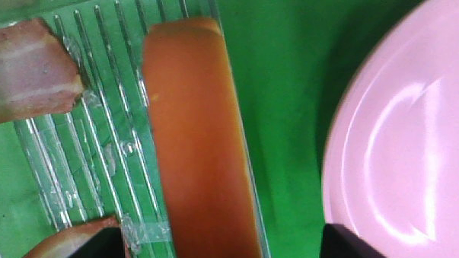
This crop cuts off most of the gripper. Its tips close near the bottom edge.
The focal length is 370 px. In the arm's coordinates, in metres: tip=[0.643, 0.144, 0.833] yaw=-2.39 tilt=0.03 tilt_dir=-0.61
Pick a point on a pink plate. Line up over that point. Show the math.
Pink plate: at (393, 181)
Spot straight below the gripper: (219, 152)
Offset right in the picture ≈ 0.099 m
Offset up in the picture ≈ -0.012 m
Picture right, in the arm's axes = (cos(yaw), sin(yaw)) = (cos(-2.39), sin(-2.39)) = (-0.731, -0.683)
Picture up, in the arm's axes = (-sin(yaw), cos(yaw)) = (0.683, -0.731)
Move = offset right * picture right + offset up * picture up = 0.099 * (-0.731, -0.683) + (-0.012) * (0.683, -0.731) = (-0.081, -0.059) m
Goal = tip + move = (0.643, 0.144) + (-0.081, -0.059) = (0.562, 0.085) m
Length of the move = sqrt((-0.081)^2 + (-0.059)^2) = 0.100 m
Lined up already (within 0.02 m)? 0.100 >= 0.02, so no
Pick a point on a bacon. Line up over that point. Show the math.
Bacon: at (28, 73)
Spot straight below the gripper: (219, 152)
Offset right in the picture ≈ -0.102 m
Offset up in the picture ≈ 0.042 m
Picture right, in the arm's axes = (cos(yaw), sin(yaw)) = (cos(-2.39), sin(-2.39)) = (-0.731, -0.683)
Picture up, in the arm's axes = (-sin(yaw), cos(yaw)) = (0.683, -0.731)
Move = offset right * picture right + offset up * picture up = -0.102 * (-0.731, -0.683) + 0.042 * (0.683, -0.731) = (0.103, 0.039) m
Goal = tip + move = (0.643, 0.144) + (0.103, 0.039) = (0.746, 0.183) m
Length of the move = sqrt(0.103^2 + 0.039^2) = 0.110 m
Lined up already (within 0.02 m)? 0.110 >= 0.02, so no
